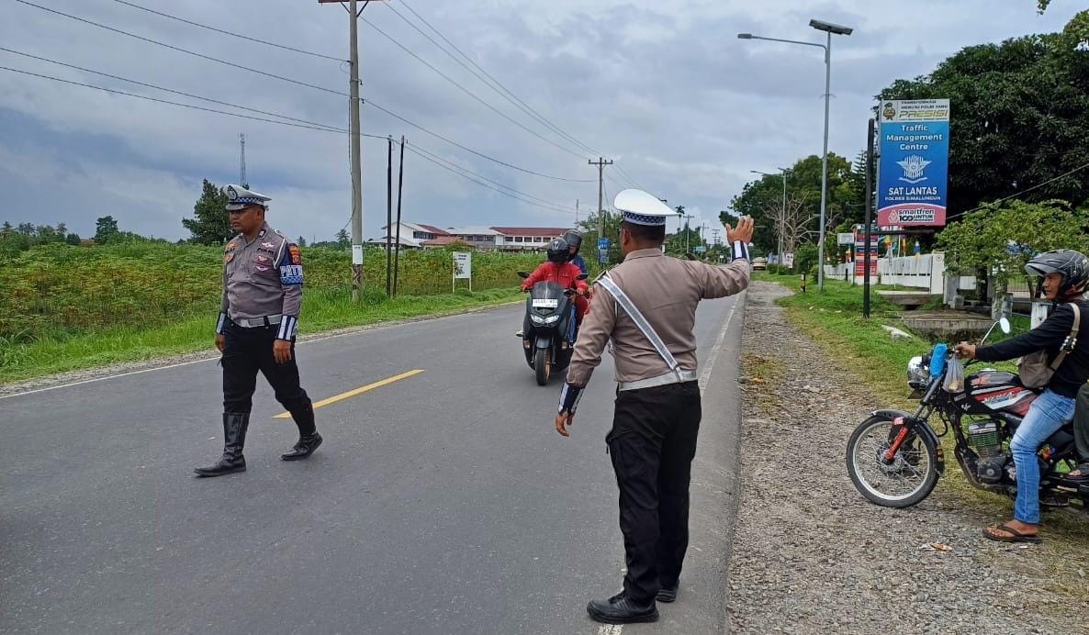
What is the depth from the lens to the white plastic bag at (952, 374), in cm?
481.2
